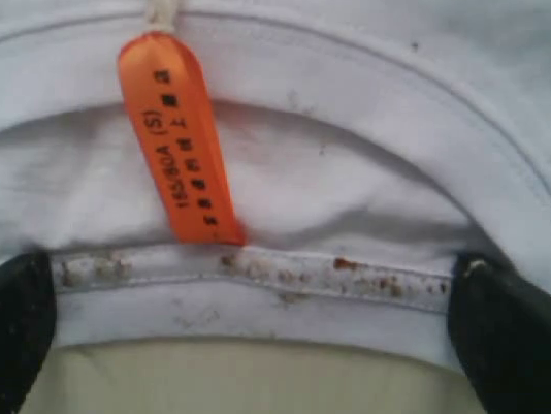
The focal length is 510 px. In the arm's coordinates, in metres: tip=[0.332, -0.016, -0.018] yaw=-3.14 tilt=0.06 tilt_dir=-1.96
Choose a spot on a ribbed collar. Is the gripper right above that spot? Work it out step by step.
Ribbed collar: at (253, 286)
Spot straight below the gripper: (257, 291)
Gap right in the picture ≈ -0.001 m
Gap up in the picture ≈ 0.003 m
Picture right, in the arm's axes = (cos(yaw), sin(yaw)) = (cos(-3.14), sin(-3.14)) = (-1.000, -0.002)
Picture up, in the arm's axes = (-sin(yaw), cos(yaw)) = (0.002, -1.000)
Move = gap right × picture right + gap up × picture up = -0.001 × (-1.000, -0.002) + 0.003 × (0.002, -1.000) = (0.001, -0.003) m
New position = tip + move = (0.332, -0.016) + (0.001, -0.003) = (0.333, -0.019) m
Length of the move = √(0.001² + (-0.003)²) = 0.003 m
Lined up (within 0.02 m)? 0.003 < 0.02, so yes
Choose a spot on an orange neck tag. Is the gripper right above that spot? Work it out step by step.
Orange neck tag: at (181, 148)
Spot straight below the gripper: (257, 291)
Gap right in the picture ≈ -0.015 m
Gap up in the picture ≈ 0.040 m
Picture right, in the arm's axes = (cos(yaw), sin(yaw)) = (cos(-3.14), sin(-3.14)) = (-1.000, -0.002)
Picture up, in the arm's axes = (-sin(yaw), cos(yaw)) = (0.002, -1.000)
Move = gap right × picture right + gap up × picture up = -0.015 × (-1.000, -0.002) + 0.040 × (0.002, -1.000) = (0.015, -0.040) m
New position = tip + move = (0.332, -0.016) + (0.015, -0.040) = (0.347, -0.056) m
Length of the move = √(0.015² + (-0.040)²) = 0.043 m
Lined up (within 0.02 m)? 0.043 ≥ 0.02, so no
